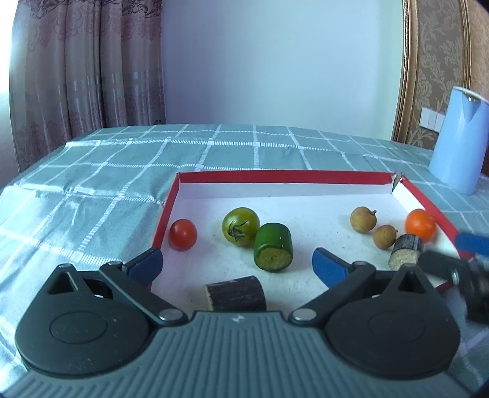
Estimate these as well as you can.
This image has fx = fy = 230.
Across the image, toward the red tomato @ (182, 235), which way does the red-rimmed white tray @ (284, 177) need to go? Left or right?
Left.

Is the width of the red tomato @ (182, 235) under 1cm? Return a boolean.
False

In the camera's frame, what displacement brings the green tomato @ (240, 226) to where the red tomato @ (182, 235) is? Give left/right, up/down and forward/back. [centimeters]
Left by 5.1cm; down by 0.9cm; forward by 0.2cm.

